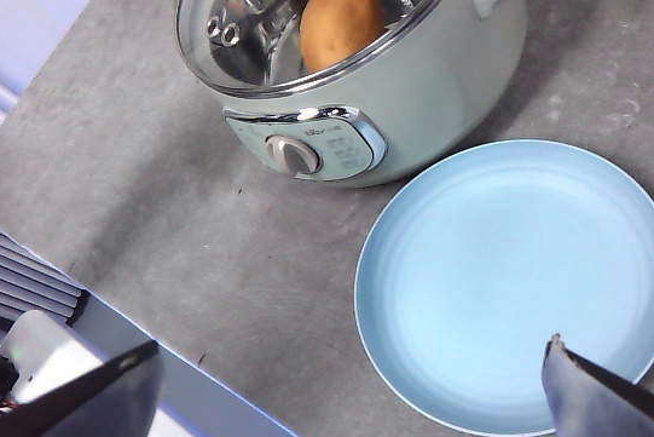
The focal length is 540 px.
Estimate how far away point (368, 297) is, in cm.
39.3
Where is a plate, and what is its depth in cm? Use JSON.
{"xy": [519, 242], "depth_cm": 37.4}
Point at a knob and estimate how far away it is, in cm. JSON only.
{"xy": [293, 157], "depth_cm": 38.2}
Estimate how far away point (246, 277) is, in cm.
47.1
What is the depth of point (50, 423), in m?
0.088
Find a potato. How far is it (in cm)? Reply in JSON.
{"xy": [341, 21], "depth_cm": 39.3}
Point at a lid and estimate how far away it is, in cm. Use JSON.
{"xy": [239, 16], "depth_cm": 46.3}
